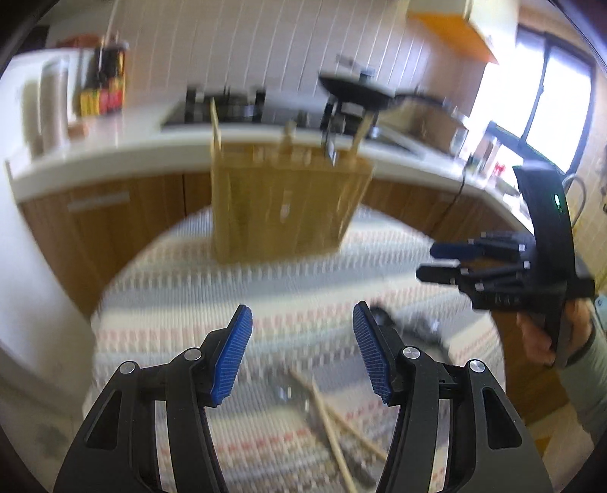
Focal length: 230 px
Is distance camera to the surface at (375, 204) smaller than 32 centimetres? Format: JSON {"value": false}
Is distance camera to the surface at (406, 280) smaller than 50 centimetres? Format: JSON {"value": true}
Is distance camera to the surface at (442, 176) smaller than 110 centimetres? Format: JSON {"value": true}
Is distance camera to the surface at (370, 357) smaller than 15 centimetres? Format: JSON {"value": true}
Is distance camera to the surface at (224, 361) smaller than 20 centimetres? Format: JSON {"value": true}
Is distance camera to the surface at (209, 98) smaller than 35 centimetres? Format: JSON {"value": false}
